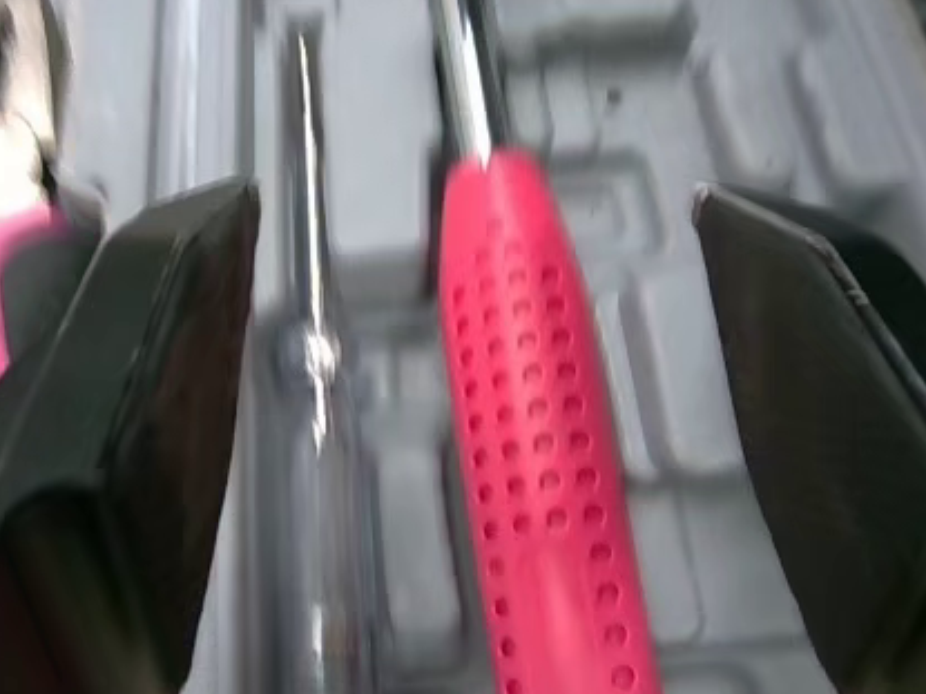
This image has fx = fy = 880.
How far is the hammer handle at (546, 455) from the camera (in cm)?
11.2
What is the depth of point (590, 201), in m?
0.145
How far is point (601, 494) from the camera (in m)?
0.109
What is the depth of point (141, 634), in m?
0.062
